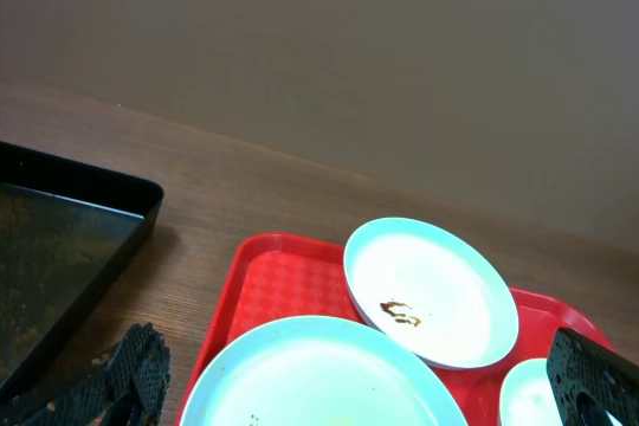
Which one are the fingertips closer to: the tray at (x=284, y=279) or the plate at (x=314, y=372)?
the plate

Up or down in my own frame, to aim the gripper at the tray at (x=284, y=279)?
down

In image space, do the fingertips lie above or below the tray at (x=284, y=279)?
below

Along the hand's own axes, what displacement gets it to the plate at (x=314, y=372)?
1.3 inches left, 6.0 inches down, 5.0 inches forward

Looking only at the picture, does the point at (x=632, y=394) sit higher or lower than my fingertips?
lower

